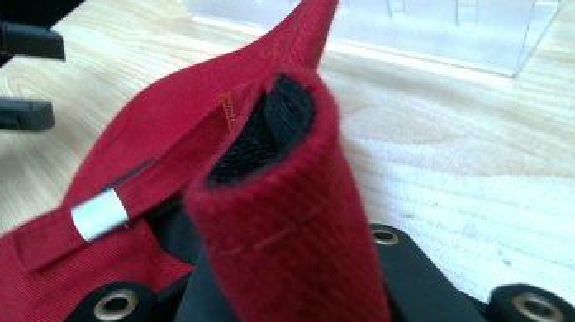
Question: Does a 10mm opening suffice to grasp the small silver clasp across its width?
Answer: No

